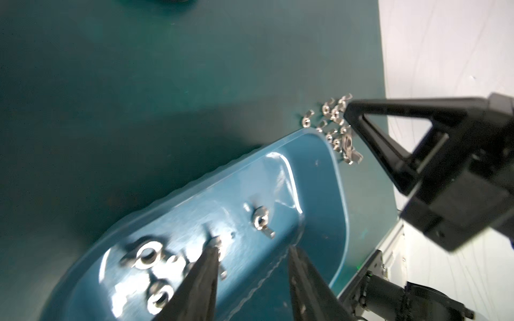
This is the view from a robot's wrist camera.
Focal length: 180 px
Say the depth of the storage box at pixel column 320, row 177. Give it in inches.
8.9 inches.
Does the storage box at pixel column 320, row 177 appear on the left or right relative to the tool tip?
Right.
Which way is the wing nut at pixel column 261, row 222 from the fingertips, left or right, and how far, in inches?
Right by 0.3 inches.
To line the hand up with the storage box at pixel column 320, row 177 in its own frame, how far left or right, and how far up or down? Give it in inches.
Right by 3.2 inches, then down by 1.4 inches.
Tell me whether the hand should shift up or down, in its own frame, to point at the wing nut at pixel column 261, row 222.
Down.
